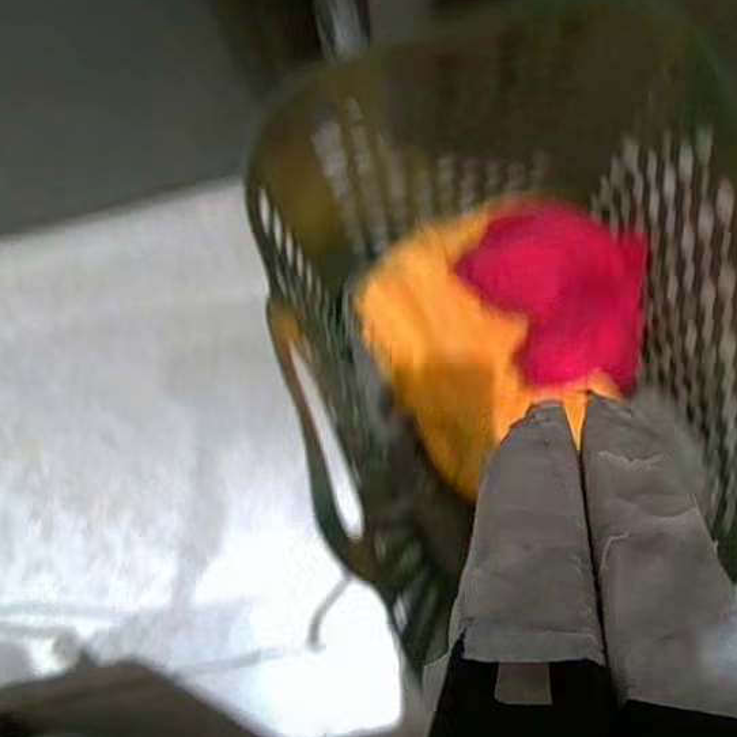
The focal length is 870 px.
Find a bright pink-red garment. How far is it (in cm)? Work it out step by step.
Location: (558, 272)
Edge pixels: (543, 384), (556, 204)
Apparent size = √((556 − 543)² + (384 − 204)²) = 180 px
Actual size ≈ 13.2 cm
Distance from the camera = focal length × actual size / apparent size = 870 × 13.2 / 180 = 63.8 cm
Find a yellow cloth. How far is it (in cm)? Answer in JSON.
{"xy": [442, 340], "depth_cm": 65.5}
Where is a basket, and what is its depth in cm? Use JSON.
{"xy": [618, 125], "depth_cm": 58.8}
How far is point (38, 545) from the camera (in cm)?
72.2
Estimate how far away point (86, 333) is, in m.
0.741
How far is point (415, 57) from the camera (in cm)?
47.2
